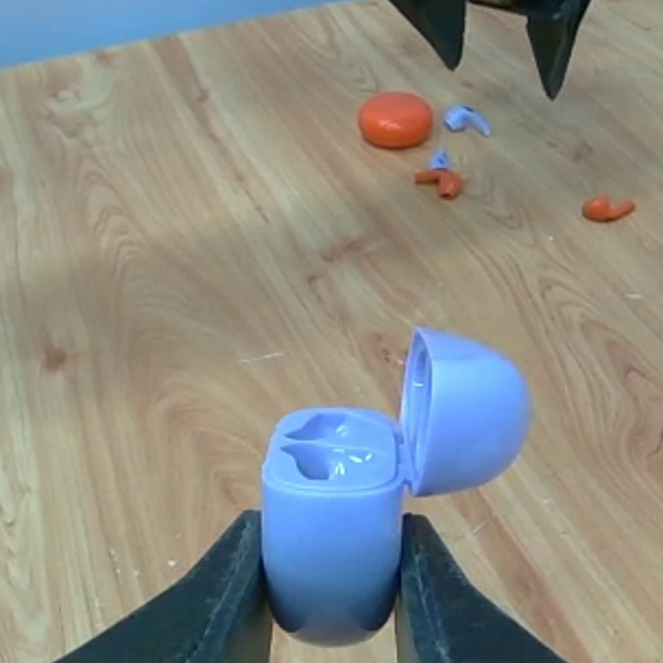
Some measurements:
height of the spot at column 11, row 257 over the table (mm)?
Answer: 0 millimetres
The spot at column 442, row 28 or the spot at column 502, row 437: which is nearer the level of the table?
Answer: the spot at column 442, row 28
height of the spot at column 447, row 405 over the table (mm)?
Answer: 209 millimetres
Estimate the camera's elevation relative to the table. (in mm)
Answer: 296 millimetres
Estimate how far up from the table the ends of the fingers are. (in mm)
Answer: 171 millimetres
